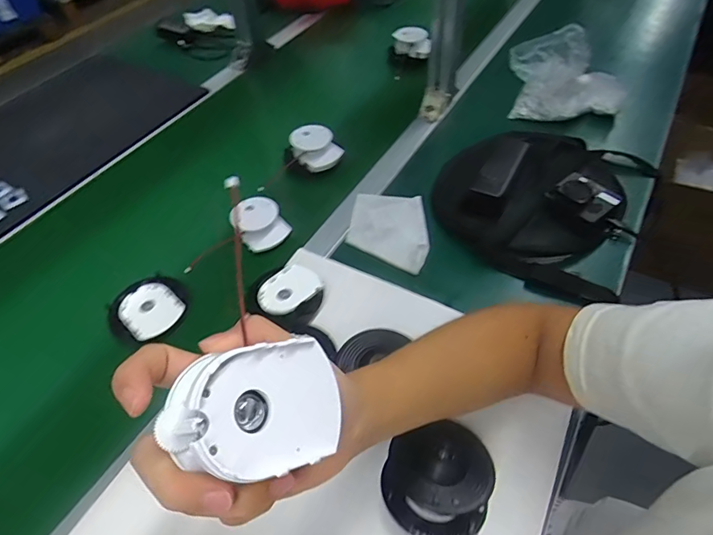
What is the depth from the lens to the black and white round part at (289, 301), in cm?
55.9
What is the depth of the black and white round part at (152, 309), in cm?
55.6
